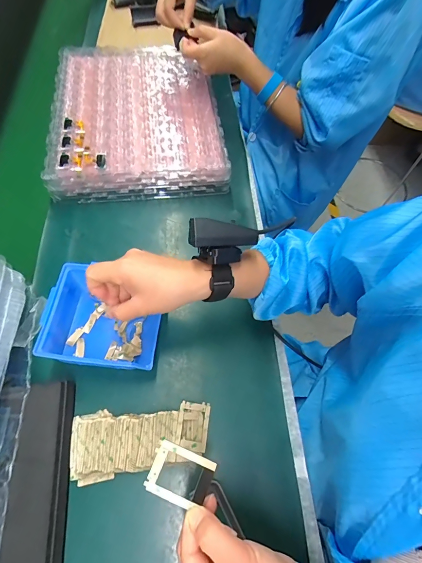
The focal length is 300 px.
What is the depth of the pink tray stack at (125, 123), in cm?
58.6
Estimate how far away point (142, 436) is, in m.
0.343
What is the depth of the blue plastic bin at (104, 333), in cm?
39.0
